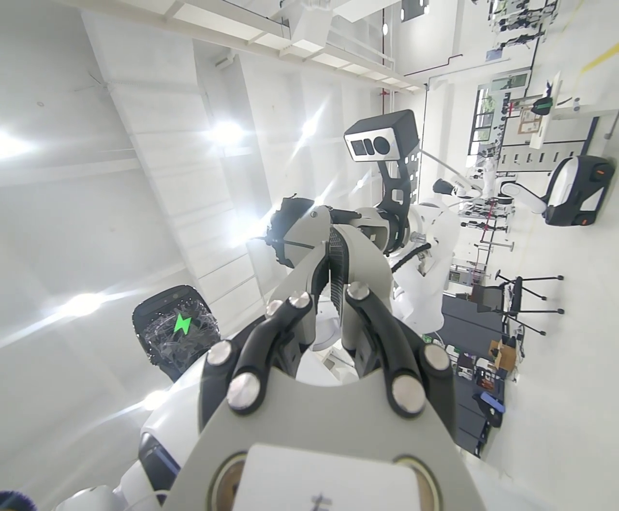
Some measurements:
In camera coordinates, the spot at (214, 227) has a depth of 295.0 cm.
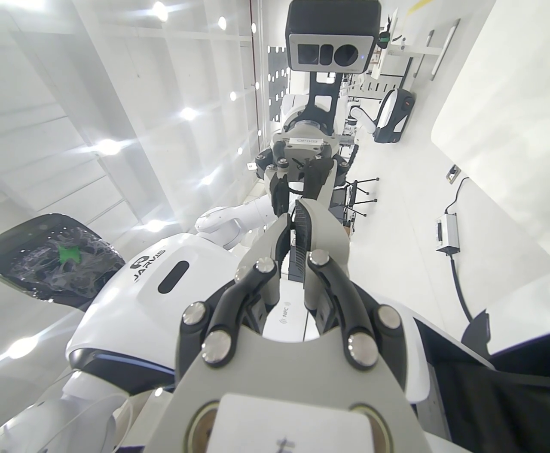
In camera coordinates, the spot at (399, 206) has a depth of 233.1 cm.
